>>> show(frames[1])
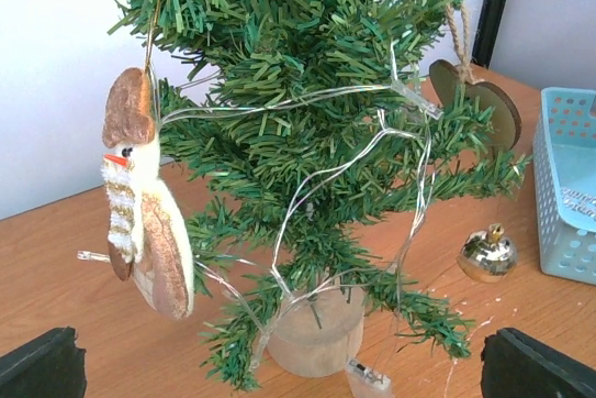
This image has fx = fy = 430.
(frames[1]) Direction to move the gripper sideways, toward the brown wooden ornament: right.
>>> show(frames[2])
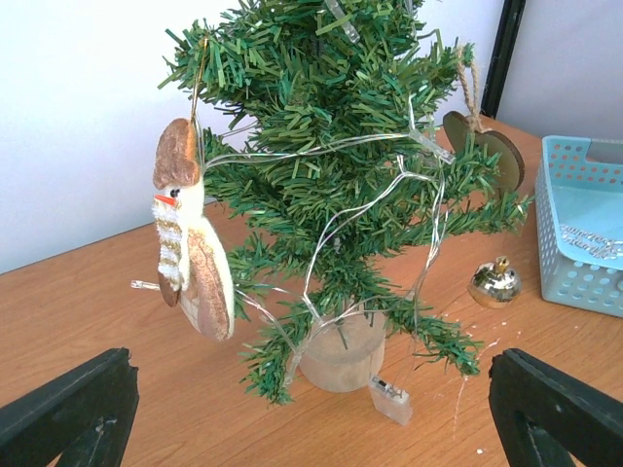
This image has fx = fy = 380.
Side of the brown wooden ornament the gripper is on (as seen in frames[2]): left
